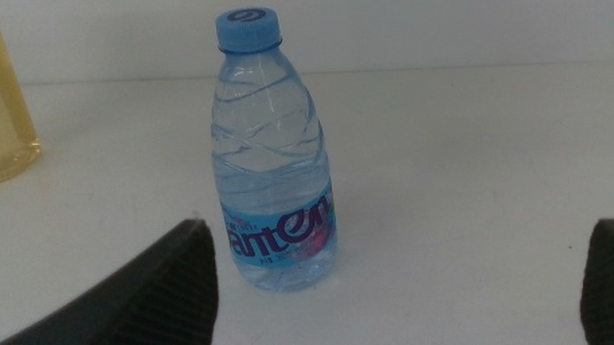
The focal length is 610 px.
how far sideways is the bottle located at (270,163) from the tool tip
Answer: Left 5.8 centimeters
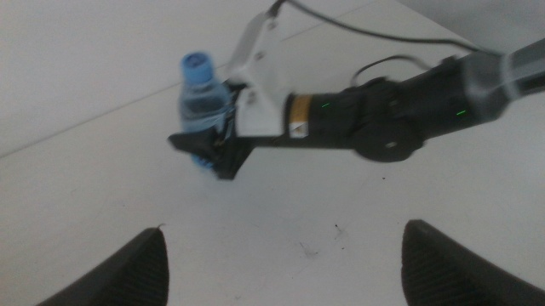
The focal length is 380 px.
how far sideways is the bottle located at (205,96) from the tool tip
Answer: Left 7.2 centimeters
